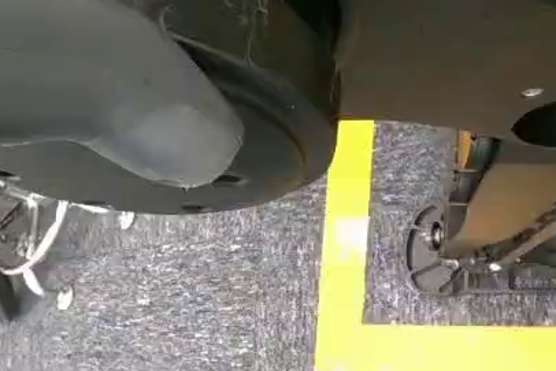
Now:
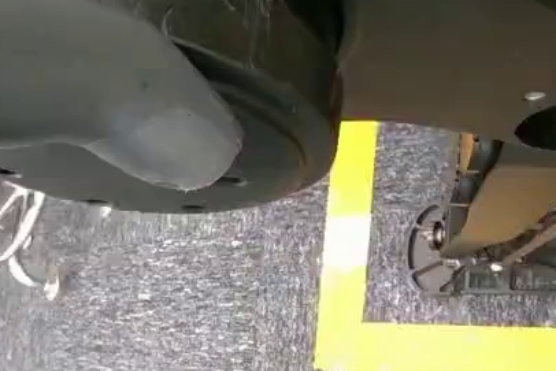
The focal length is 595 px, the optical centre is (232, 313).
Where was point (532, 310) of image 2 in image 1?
[531, 309]
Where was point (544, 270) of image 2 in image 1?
[543, 269]
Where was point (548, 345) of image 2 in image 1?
[547, 344]
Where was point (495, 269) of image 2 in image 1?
[493, 268]
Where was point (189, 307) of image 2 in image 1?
[188, 311]
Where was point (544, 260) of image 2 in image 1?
[543, 260]
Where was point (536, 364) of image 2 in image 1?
[536, 363]
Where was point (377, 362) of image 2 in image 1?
[377, 363]
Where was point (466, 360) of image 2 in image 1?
[466, 361]
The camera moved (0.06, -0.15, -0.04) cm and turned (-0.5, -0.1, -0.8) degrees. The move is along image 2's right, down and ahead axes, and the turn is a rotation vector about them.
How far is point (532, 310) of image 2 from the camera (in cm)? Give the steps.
Match in image 1: (531, 309)
Lens distortion: small
Corrected for the turn = (531, 309) rotated by (0.5, 0.1, 0.8) degrees = (532, 308)
Shift in y = 308 - 310 = -2 px, too small to triangulate
Estimated depth ≈ 45.6 cm
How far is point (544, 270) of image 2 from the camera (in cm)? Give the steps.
Match in image 1: (543, 269)
Lens distortion: small
Corrected for the turn = (543, 269) rotated by (0.5, 0.1, 0.8) degrees = (545, 268)
Shift in y = 268 - 270 = -2 px, too small to triangulate
Estimated depth ≈ 43.7 cm
